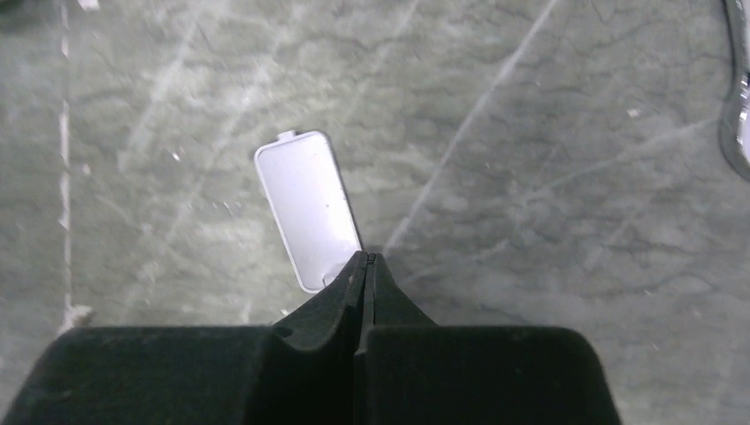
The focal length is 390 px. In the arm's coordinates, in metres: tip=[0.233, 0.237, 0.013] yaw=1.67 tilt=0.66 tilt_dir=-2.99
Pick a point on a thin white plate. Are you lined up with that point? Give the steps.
Thin white plate: pixel (295, 163)
Spot straight below the gripper: (368, 254)
Error right in the picture ≈ -0.027 m
Error up in the picture ≈ 0.037 m
Picture right, in the arm's axes = (cos(yaw), sin(yaw)) = (cos(1.67), sin(1.67)) = (-0.099, 0.995)
Picture up, in the arm's axes = (-sin(yaw), cos(yaw)) = (-0.995, -0.099)
Move = error right × picture right + error up × picture up = -0.027 × (-0.099, 0.995) + 0.037 × (-0.995, -0.099) = (-0.034, -0.031) m
Target = tip + move = (0.233, 0.237) + (-0.034, -0.031) = (0.199, 0.206) m
Distance to move = √((-0.034)² + (-0.031)²) = 0.046 m
Lined up (within 0.02 m)? 0.046 ≥ 0.02, so no
